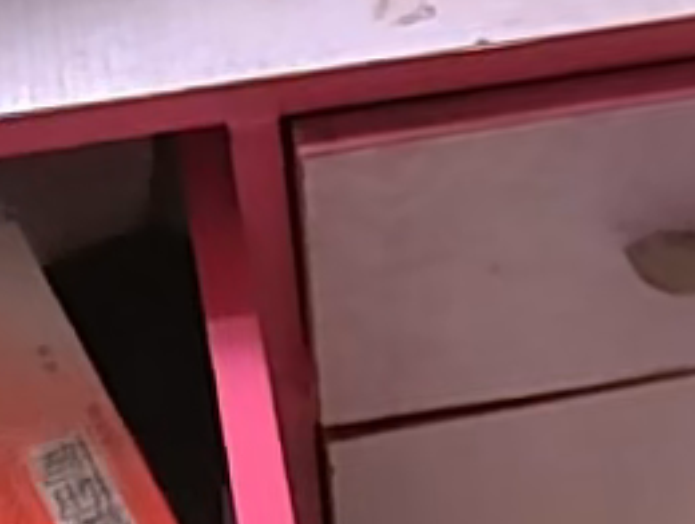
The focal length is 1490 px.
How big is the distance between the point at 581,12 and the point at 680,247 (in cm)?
9.0

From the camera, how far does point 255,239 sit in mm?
476

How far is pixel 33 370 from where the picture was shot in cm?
45.6

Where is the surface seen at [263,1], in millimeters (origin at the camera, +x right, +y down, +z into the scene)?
(-25, -76, 448)

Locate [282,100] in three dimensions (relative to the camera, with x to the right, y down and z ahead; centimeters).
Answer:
(-1.9, -4.6, 43.5)

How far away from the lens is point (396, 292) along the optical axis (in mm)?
484

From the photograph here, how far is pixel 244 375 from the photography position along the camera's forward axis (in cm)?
43.6

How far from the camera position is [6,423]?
44.7 centimetres

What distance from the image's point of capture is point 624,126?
44.5 cm

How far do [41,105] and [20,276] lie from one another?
6.5cm

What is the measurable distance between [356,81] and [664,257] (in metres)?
0.12

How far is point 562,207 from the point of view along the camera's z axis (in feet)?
1.52

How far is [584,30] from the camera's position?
1.430 ft

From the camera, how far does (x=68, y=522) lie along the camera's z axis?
1.451ft

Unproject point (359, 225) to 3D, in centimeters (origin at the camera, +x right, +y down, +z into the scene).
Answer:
(0.3, -1.1, 46.1)
